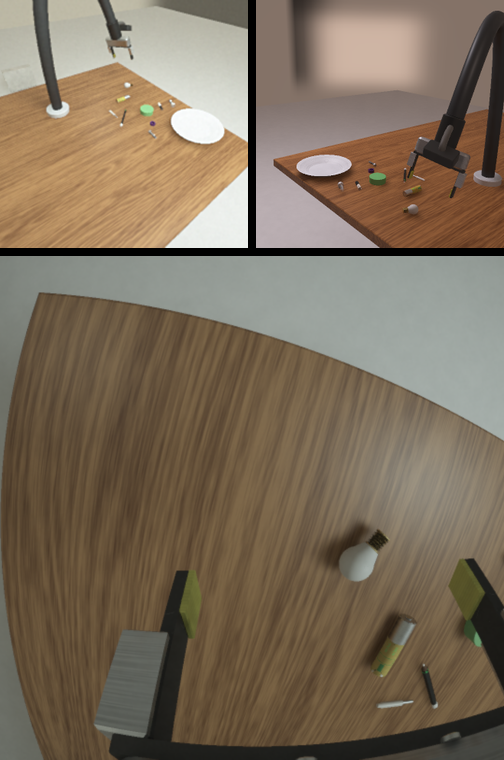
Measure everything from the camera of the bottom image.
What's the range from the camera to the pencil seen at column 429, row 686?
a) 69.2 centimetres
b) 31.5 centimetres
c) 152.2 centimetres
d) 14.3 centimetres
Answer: b
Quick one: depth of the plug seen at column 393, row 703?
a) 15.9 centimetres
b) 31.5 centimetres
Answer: b
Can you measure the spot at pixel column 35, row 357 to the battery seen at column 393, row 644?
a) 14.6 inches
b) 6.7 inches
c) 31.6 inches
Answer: a
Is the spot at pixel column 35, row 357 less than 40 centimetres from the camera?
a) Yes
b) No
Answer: a
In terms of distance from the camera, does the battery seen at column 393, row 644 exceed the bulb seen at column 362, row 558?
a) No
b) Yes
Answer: b
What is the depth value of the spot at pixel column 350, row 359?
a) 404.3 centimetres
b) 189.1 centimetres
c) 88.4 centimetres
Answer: c
